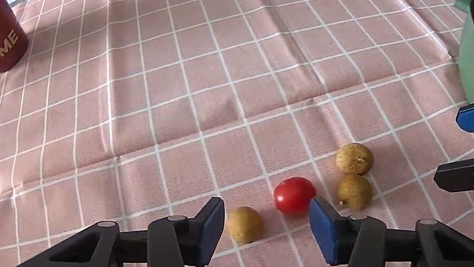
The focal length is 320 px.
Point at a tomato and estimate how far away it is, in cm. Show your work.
Pixel: (294, 195)
Edge pixels: (283, 214), (303, 177)
Size in pixels = √((303 − 283)² + (214 − 177)²) = 42 px
Real size ≈ 2.9 cm
Distance = focal length × real size ÷ size in pixels = 320 × 2.9 ÷ 42 = 22.1 cm
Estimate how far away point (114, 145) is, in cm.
25.5
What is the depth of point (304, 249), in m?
0.216
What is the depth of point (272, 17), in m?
0.333
